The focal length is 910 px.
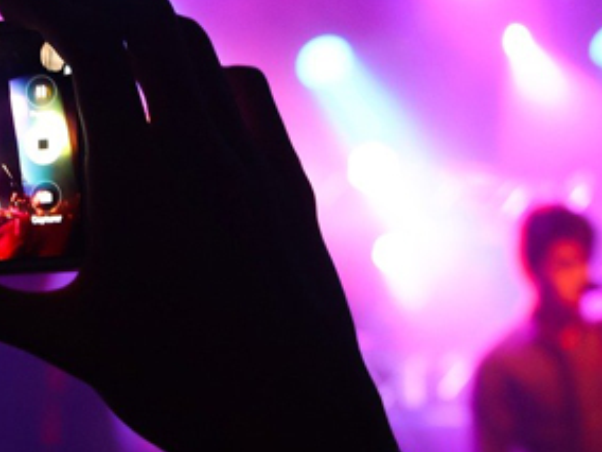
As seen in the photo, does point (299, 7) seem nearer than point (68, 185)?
No

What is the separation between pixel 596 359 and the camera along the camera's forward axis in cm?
315

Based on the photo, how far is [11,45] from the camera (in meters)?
0.92

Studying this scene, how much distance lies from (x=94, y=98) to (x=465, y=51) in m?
3.86

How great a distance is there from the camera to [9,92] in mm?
948

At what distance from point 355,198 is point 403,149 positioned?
31 cm

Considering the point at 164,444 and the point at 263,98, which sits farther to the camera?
the point at 263,98

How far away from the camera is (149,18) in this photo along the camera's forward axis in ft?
1.83

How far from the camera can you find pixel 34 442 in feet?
10.2

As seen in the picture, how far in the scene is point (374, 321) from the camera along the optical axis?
168 inches

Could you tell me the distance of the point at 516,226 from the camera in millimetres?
4369

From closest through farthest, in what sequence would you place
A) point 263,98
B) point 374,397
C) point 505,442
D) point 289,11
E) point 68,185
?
point 374,397 → point 263,98 → point 68,185 → point 505,442 → point 289,11

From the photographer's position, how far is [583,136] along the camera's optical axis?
4.46m

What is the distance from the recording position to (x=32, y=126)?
0.95 metres

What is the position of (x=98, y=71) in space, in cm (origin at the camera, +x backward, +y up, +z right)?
(-55, 10, -13)

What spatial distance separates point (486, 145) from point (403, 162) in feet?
1.24

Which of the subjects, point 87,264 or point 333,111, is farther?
point 333,111

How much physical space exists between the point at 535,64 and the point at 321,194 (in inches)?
44.9

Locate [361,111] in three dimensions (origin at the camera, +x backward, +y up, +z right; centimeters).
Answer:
(-427, 52, 27)

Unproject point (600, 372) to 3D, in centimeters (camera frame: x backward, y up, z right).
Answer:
(-314, -48, 97)

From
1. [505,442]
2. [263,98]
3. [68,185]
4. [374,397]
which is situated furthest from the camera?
[505,442]

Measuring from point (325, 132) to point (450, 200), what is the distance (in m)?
0.66

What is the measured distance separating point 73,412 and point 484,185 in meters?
2.21
